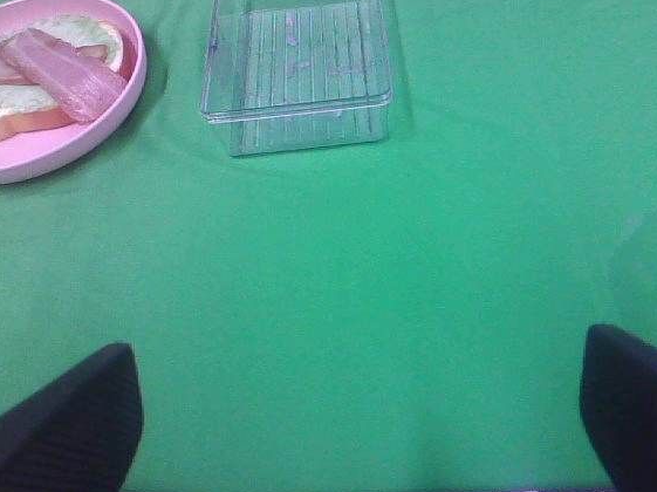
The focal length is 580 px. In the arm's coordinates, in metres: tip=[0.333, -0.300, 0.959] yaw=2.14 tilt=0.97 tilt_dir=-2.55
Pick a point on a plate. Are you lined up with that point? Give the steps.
Plate: at (21, 156)
Going straight down, the gripper lands: below the picture
Error right in the picture: about -0.249 m
Error up in the picture: about 0.256 m
Picture right, in the arm's axes = (cos(yaw), sin(yaw)) = (cos(2.14), sin(2.14)) = (-0.539, 0.842)
Picture up, in the arm's axes = (-sin(yaw), cos(yaw)) = (-0.842, -0.539)
Move = error right * picture right + error up * picture up = -0.249 * (-0.539, 0.842) + 0.256 * (-0.842, -0.539) = (-0.081, -0.348) m
New position = tip + move = (0.333, -0.300) + (-0.081, -0.348) = (0.252, -0.648) m
Distance to move = sqrt((-0.081)^2 + (-0.348)^2) = 0.357 m
Lined up (within 0.02 m)? 0.357 >= 0.02, so no
